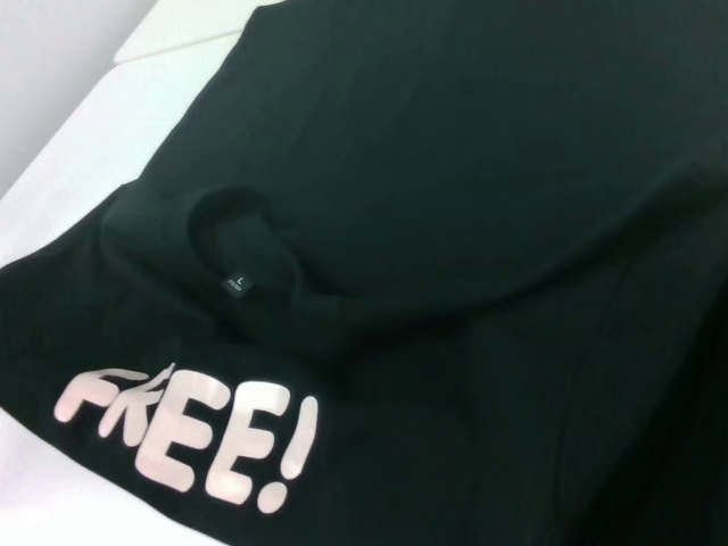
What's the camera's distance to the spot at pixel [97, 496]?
Roughly 371 mm.
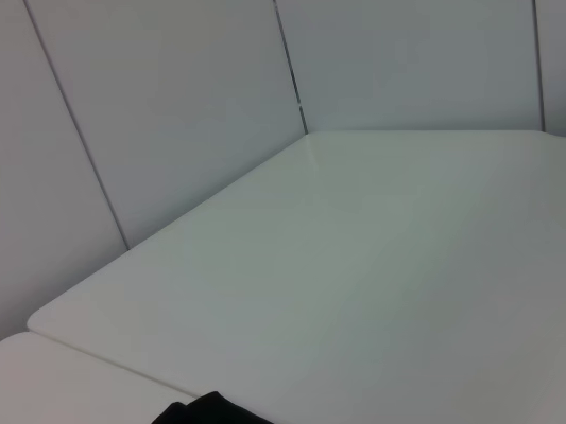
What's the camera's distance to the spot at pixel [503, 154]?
Roughly 837 mm.
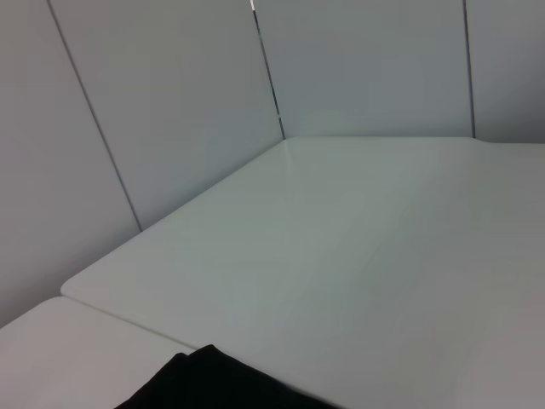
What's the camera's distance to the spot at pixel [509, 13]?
Roughly 755 mm.
